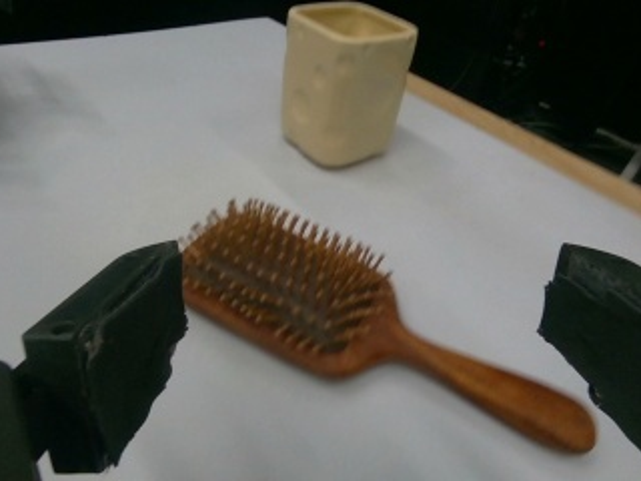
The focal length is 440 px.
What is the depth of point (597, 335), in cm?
7.7
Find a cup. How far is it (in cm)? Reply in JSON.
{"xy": [351, 43], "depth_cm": 30.0}
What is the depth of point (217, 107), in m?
0.439
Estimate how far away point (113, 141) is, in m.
0.372
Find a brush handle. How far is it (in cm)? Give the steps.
Location: (545, 415)
Opposite edges: (481, 408), (501, 368)
Size in the image = √((501 - 481)² + (408 - 368)²) = 45 px
Actual size ≈ 2.2 cm
Depth = focal length × actual size / size in the image = 440 × 2.2 / 45 = 21.5 cm
